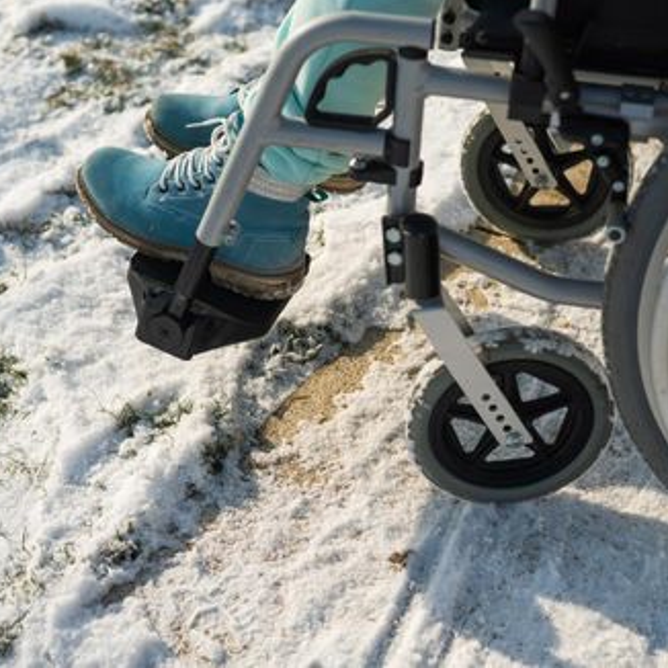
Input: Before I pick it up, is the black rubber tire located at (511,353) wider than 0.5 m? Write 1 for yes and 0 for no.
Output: 0
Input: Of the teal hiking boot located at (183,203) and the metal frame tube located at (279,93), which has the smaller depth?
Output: The metal frame tube.
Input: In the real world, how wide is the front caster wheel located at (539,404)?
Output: 0.20 m.
